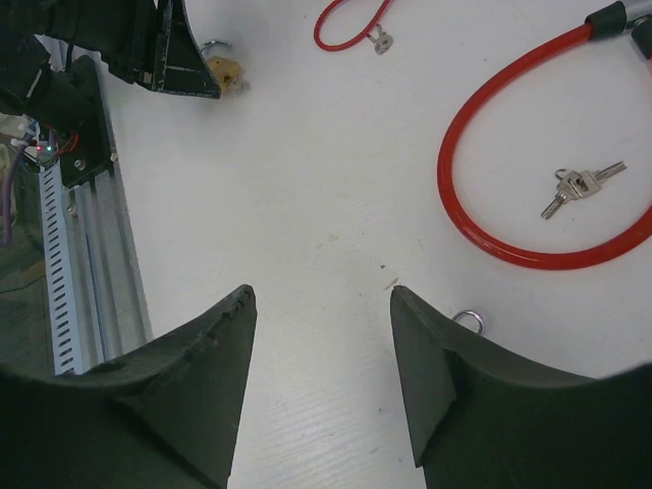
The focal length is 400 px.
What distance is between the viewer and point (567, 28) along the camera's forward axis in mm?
340

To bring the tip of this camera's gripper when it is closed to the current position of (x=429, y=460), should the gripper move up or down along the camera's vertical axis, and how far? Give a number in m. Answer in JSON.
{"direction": "down", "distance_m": 0.035}

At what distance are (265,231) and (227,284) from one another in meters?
0.062

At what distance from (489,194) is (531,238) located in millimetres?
48

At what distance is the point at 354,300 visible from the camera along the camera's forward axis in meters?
0.333

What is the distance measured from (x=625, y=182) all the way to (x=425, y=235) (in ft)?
0.493

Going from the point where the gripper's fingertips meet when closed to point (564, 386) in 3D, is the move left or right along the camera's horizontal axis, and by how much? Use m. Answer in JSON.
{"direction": "right", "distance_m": 0.028}

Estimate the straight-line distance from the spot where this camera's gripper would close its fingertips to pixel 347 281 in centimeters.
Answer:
19.1

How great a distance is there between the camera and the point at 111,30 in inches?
12.74

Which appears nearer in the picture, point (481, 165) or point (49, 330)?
point (481, 165)

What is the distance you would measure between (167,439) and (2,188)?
0.607 meters

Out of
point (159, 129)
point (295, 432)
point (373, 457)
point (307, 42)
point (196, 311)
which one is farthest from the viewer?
point (159, 129)

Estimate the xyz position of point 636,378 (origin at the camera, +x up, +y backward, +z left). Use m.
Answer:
(-0.012, -0.037, -0.029)

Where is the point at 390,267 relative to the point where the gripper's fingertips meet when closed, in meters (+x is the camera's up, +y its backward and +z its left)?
(0.001, -0.181, -0.054)

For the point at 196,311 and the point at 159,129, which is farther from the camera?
the point at 159,129

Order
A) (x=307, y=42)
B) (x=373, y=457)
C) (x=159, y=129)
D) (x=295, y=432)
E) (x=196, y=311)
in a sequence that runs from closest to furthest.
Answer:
(x=373, y=457) < (x=295, y=432) < (x=196, y=311) < (x=307, y=42) < (x=159, y=129)

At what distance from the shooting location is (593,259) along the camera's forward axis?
27.7 centimetres

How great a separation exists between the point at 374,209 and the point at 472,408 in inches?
11.37

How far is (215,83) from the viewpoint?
41.3 centimetres

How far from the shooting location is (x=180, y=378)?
0.074 meters

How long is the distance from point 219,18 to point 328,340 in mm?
416

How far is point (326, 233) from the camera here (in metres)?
0.358

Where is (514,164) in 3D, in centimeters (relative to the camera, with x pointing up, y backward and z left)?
(6.8, -32.2, -15.3)

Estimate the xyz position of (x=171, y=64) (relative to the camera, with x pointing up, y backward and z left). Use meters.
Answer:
(0.170, -0.365, 0.145)

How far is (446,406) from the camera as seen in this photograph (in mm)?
82

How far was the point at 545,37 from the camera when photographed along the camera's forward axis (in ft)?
1.128
